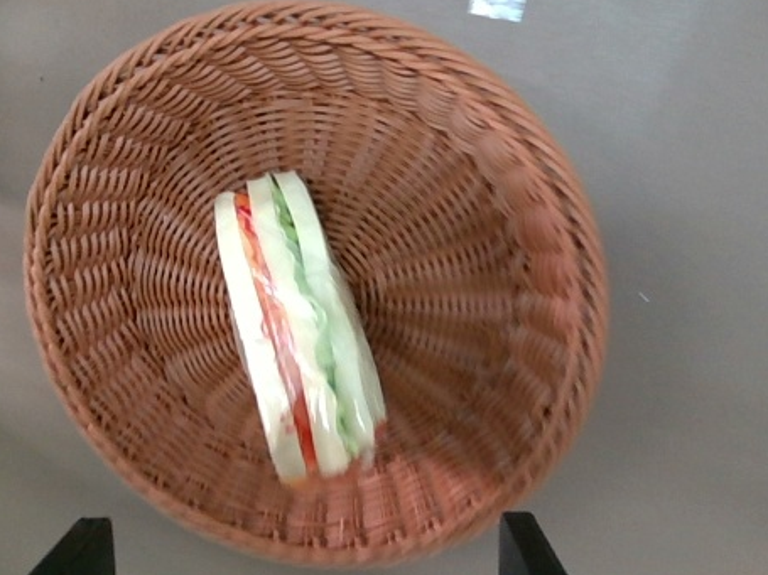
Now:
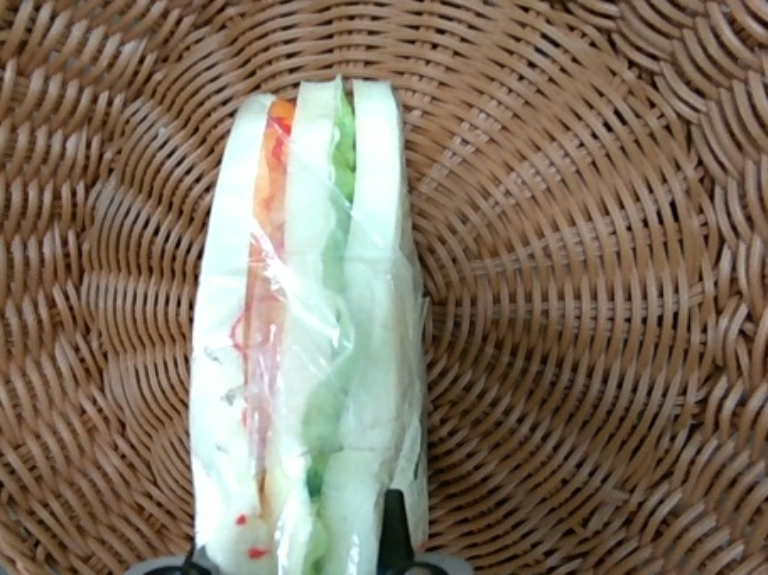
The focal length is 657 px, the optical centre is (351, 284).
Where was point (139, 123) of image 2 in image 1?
[148, 214]
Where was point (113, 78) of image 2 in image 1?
[128, 192]
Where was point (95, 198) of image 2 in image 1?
[132, 265]
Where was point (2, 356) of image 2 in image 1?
[104, 375]
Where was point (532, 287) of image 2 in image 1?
[405, 266]
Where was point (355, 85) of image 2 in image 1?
[277, 176]
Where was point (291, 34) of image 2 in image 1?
[230, 145]
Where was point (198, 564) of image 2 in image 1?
on the gripper
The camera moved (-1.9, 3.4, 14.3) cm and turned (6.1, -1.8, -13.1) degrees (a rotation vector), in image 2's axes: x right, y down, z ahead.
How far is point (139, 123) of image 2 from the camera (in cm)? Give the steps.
In image 1: (148, 214)
Lens distortion: small
With the camera's turn undone = (148, 214) rotated by (-6.1, 1.8, 13.1) degrees = (185, 243)
Disparity in y = 243 - 123 = 120 px
Pixels from centre = 243 - 284 = -41 px
Depth = (focal length × move down - pixels from centre × move ahead) / disparity = (657 × 3.4 - (-41) × 14.3) / 120 = (2233.8 - (-586.3)) / 120 = 2820.1 / 120 = 23.5 cm
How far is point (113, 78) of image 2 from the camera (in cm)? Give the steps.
In image 1: (128, 192)
Lens distortion: small
With the camera's turn undone = (128, 192) rotated by (-6.1, 1.8, 13.1) degrees = (171, 218)
Disparity in y = 218 - 78 = 140 px
Pixels from centre = 218 - 284 = -66 px
Depth = (focal length × move down - pixels from centre × move ahead) / disparity = (657 × 3.4 - (-66) × 14.3) / 140 = (2233.8 - (-943.8)) / 140 = 3177.6 / 140 = 22.7 cm
